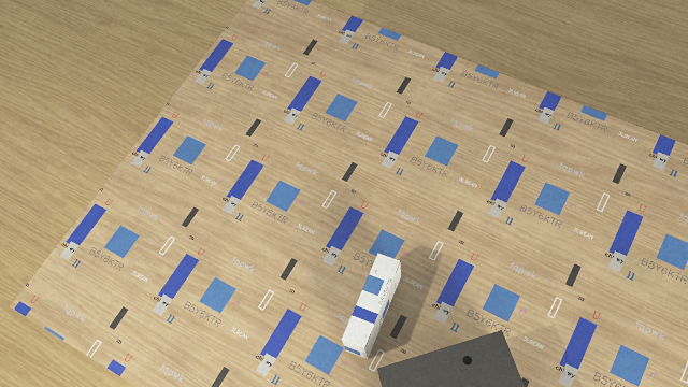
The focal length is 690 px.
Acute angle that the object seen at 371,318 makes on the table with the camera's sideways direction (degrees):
67
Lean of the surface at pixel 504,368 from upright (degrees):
90
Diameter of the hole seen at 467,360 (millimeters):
12
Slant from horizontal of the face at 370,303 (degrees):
0
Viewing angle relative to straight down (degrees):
27
